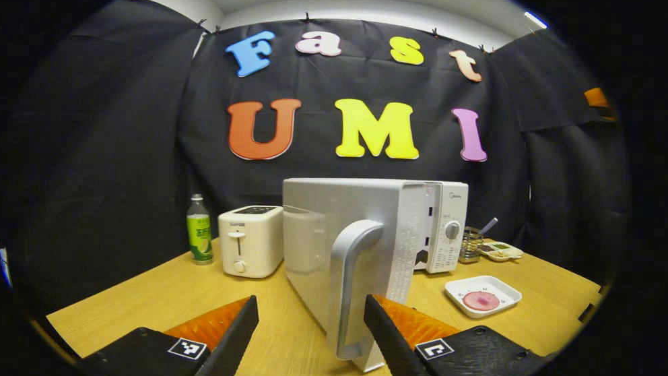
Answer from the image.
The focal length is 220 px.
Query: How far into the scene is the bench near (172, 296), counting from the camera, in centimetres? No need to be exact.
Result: Approx. 27 cm
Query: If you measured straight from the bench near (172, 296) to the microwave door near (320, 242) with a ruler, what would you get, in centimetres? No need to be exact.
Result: Approx. 33 cm
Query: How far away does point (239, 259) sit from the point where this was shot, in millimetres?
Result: Approx. 392 mm
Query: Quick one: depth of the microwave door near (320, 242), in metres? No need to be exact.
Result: Approx. 0.24 m
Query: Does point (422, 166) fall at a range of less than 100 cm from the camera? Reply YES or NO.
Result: YES
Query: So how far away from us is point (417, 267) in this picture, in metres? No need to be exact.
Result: Approx. 0.45 m
